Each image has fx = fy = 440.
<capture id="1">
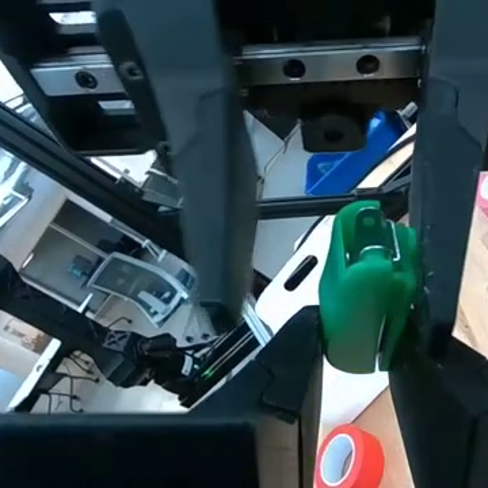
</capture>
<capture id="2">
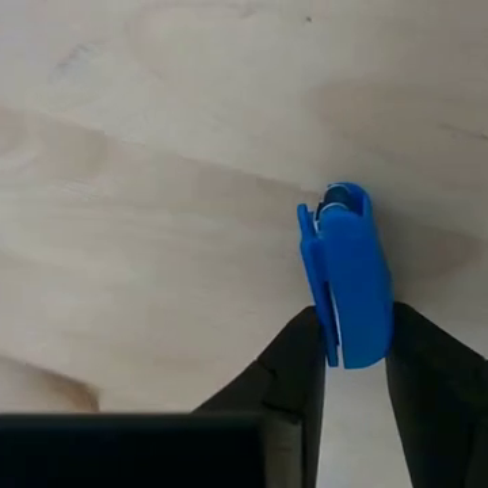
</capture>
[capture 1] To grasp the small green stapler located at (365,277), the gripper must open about 2 cm.
